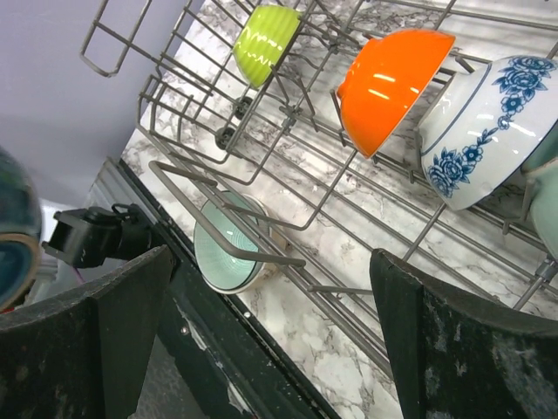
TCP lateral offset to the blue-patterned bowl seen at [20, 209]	Left: 13.1 cm.
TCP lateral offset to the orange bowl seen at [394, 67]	Right: 9.2 cm.
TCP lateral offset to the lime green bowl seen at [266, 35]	Left: 1.0 cm.
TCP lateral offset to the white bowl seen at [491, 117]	Right: 13.2 cm.
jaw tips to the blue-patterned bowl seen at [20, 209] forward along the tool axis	3.5 cm.
